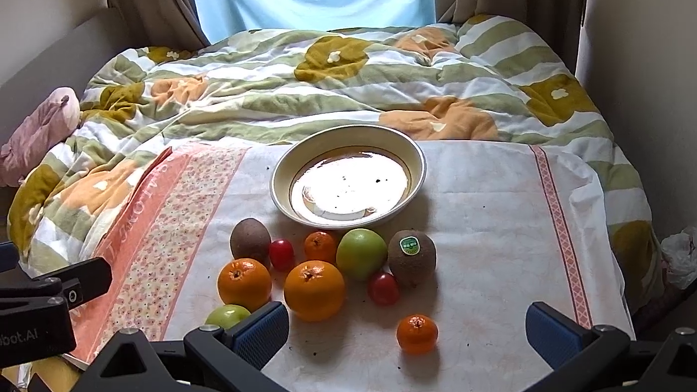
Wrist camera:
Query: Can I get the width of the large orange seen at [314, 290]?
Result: My estimate is 6.1 cm.
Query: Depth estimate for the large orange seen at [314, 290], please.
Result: Approximately 34.0 cm.
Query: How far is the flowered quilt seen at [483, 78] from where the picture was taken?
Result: It's roughly 97.6 cm from the lens.
